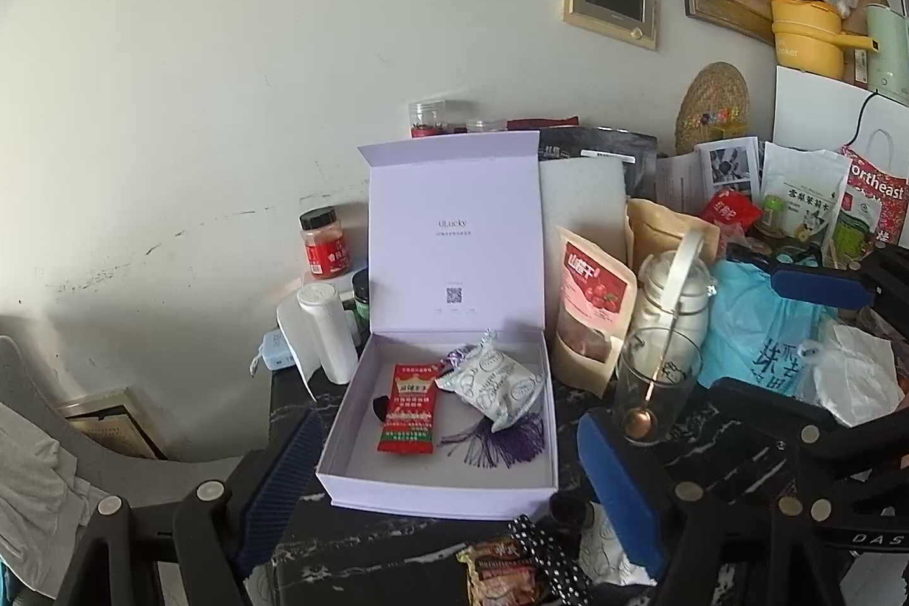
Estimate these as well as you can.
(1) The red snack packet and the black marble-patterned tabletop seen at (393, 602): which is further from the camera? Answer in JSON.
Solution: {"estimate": "red snack packet"}
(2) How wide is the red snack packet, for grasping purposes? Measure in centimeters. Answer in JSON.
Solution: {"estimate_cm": 5.8}
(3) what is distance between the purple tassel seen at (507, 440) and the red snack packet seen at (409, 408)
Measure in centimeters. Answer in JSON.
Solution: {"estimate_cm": 11.8}
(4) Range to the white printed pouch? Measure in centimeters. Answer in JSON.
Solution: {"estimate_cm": 40.9}
